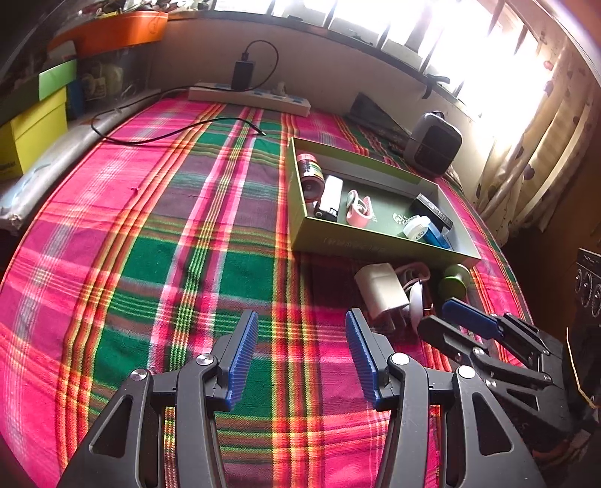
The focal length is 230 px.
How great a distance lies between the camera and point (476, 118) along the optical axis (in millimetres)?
485

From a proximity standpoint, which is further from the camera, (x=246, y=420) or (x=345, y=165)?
(x=345, y=165)

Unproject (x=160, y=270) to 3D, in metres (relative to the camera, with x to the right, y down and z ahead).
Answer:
(-0.098, 0.011, 0.142)

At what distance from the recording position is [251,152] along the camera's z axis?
260 millimetres

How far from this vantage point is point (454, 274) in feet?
0.686

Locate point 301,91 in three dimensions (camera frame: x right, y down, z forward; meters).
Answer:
(0.002, -0.401, 0.464)

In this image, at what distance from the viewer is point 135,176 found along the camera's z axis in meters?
0.186

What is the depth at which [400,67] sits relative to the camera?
40.3 cm

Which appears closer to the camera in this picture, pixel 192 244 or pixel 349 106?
pixel 192 244

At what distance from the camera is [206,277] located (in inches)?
5.94

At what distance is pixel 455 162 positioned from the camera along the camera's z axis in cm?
60.5

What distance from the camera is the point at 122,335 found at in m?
0.106

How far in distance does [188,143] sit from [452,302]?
0.334 meters

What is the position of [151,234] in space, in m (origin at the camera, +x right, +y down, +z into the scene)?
(-0.117, -0.017, 0.156)

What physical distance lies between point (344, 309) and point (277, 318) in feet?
0.170

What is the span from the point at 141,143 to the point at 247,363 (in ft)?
0.960

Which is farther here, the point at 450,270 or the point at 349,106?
the point at 349,106

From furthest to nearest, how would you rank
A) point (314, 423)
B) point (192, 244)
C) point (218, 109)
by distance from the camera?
point (218, 109)
point (192, 244)
point (314, 423)

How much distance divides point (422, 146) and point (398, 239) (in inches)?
13.42

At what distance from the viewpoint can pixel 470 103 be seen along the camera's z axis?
0.468 m

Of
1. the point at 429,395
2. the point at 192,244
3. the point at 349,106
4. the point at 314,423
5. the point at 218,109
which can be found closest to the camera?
the point at 429,395

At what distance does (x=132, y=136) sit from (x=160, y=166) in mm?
106

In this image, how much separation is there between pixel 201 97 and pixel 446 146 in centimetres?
51.8
